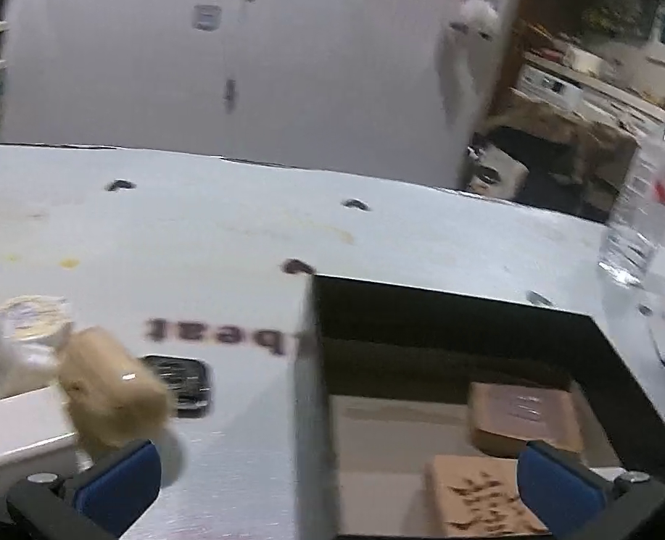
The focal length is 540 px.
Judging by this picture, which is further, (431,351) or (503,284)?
(503,284)

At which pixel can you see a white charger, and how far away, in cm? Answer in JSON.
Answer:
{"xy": [14, 435], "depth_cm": 21.0}

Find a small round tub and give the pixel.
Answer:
(29, 330)

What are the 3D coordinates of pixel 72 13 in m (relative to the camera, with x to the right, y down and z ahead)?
(-0.573, -0.582, 1.007)

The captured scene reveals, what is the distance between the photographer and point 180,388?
0.946ft

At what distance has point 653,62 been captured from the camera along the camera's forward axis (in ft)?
8.076

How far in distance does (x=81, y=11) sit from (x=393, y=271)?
993 mm

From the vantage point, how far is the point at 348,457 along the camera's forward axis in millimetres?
281

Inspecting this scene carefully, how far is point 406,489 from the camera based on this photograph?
26.8cm

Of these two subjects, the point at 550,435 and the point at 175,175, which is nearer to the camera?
the point at 550,435

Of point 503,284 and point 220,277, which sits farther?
point 503,284

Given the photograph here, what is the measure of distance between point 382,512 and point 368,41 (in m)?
1.086

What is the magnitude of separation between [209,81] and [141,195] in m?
0.711

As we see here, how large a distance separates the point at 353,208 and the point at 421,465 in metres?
0.352

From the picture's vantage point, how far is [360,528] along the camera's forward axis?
0.241 m

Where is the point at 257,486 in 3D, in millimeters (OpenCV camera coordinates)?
(-38, 108, 254)

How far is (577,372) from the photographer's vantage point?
1.116ft

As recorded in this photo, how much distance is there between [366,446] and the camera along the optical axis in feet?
0.953

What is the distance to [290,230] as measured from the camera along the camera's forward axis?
1.675 ft
